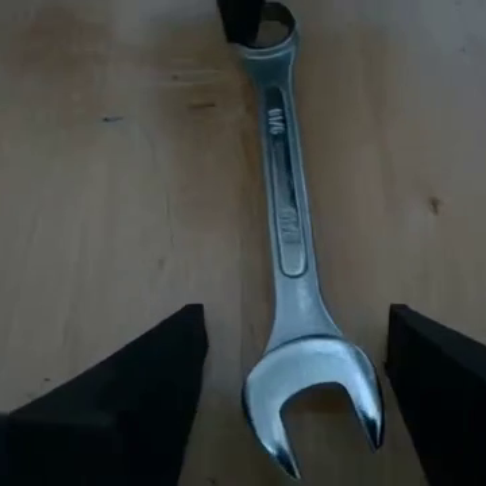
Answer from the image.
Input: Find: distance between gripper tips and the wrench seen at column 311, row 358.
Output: around 2 cm
